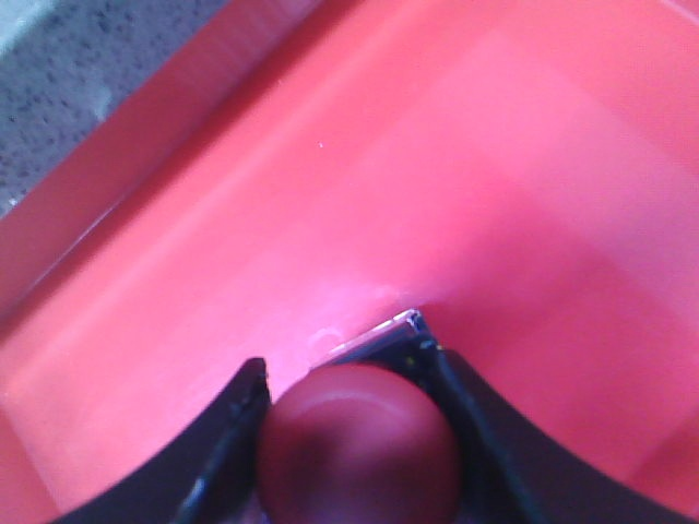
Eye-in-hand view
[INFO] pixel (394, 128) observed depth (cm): 20.1
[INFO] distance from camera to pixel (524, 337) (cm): 17.3
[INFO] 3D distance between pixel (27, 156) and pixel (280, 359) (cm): 10.2
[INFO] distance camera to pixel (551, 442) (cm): 7.8
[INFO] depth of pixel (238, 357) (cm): 19.5
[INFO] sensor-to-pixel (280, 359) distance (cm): 19.1
